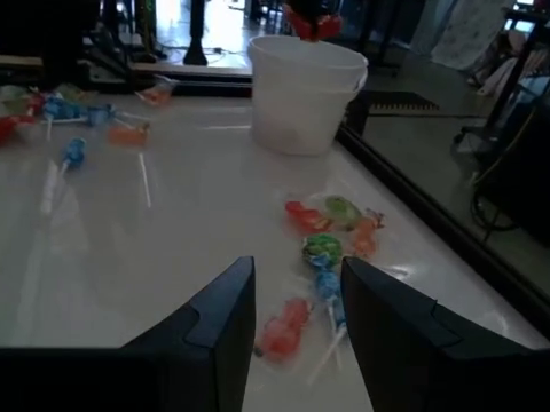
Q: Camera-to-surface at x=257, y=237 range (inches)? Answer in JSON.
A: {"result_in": 12.9}
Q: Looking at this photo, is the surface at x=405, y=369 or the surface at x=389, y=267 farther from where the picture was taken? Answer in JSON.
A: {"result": "surface at x=389, y=267"}
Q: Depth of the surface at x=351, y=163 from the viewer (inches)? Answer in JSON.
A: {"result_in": 18.9}
